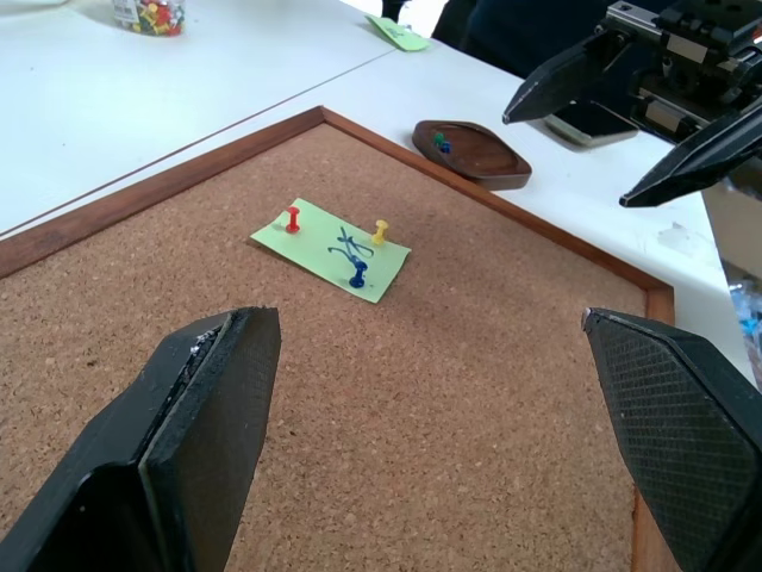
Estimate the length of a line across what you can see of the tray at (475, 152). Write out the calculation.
Actual size ≈ 10.7 cm
Opposite edges: (417, 124), (528, 179)
Size in the image = √((528 - 417)² + (179 - 124)²) = 124 px
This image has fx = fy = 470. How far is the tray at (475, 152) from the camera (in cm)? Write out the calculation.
Distance from the camera = focal length · actual size / size in the image = 470 · 10.7 / 124 = 40.6 cm
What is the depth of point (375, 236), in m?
0.273
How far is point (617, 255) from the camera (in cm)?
35.8
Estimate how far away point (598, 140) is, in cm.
52.3
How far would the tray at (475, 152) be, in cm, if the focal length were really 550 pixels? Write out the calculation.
Distance from the camera = focal length · actual size / size in the image = 550 · 10.7 / 124 = 47.5 cm
